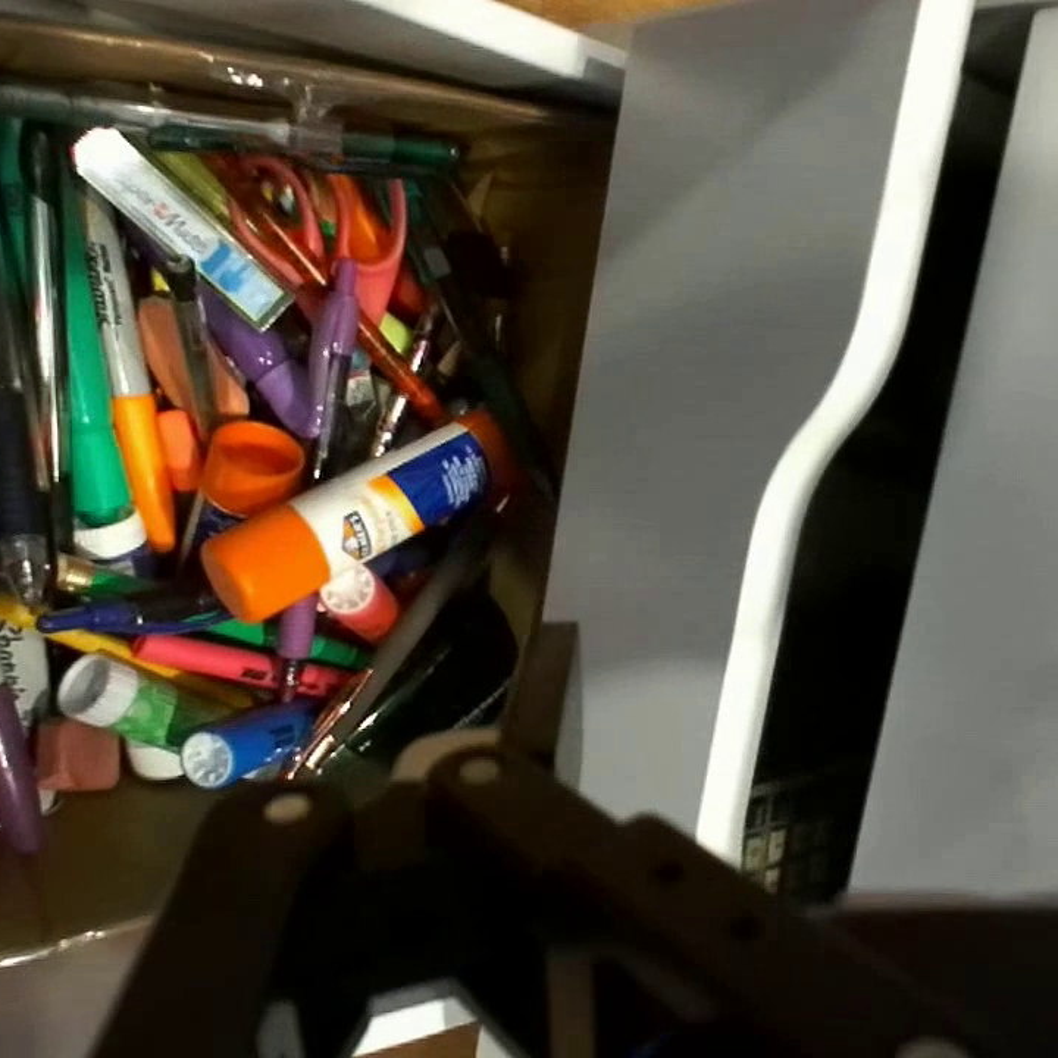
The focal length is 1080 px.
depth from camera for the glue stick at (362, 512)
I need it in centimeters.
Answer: That's 32.1 centimeters.
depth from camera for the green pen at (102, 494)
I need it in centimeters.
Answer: That's 31.9 centimeters.
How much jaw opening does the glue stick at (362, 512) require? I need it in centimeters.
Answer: 2.5 centimeters wide.
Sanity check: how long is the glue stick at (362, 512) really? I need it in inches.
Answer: close to 4.0 inches
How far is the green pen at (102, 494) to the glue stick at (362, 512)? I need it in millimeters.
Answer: Roughly 77 millimeters.
